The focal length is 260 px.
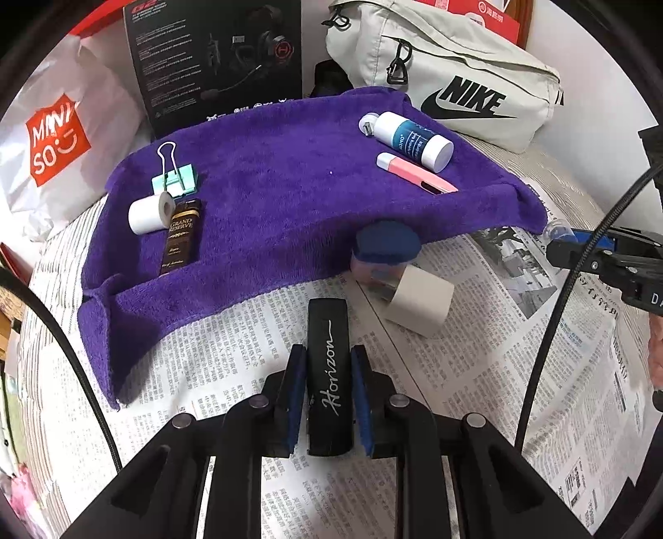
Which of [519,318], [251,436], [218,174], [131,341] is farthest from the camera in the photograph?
[218,174]

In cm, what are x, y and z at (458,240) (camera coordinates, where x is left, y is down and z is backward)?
(-9.8, -3.6, -16.9)

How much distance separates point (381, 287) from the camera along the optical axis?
5.81 inches

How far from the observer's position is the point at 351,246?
134mm

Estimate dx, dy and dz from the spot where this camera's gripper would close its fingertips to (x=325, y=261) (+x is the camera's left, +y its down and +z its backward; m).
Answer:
(0.001, -0.050, -0.005)

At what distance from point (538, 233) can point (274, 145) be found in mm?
275

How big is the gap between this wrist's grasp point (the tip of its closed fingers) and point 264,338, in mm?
34

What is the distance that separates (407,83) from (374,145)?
11.8cm

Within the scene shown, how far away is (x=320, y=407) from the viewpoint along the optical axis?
0.103m

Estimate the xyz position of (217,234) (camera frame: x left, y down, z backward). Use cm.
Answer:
(7.7, -3.9, -16.4)

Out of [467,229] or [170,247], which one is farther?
[467,229]

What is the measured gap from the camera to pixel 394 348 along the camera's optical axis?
5.09 inches

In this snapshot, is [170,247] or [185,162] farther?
[185,162]

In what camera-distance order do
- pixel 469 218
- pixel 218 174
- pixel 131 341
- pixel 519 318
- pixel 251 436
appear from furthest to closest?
pixel 218 174 → pixel 469 218 → pixel 519 318 → pixel 131 341 → pixel 251 436

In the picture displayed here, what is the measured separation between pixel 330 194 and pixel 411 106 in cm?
17.9

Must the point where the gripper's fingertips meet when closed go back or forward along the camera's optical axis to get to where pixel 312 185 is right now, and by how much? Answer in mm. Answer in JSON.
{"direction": "forward", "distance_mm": 59}

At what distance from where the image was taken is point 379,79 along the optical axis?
233mm

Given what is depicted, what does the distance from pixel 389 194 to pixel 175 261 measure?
0.162m

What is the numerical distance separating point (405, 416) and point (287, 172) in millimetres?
199

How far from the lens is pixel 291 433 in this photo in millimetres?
72

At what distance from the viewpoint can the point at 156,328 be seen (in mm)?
121

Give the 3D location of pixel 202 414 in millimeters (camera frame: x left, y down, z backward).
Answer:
(64, 65, -109)

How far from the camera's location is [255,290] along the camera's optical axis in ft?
0.436

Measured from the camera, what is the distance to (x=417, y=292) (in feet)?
0.376

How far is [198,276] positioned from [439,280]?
0.120 metres

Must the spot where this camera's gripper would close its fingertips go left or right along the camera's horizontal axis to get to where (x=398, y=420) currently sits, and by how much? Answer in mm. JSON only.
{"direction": "right", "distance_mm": 23}

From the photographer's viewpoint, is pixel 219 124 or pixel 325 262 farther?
pixel 219 124
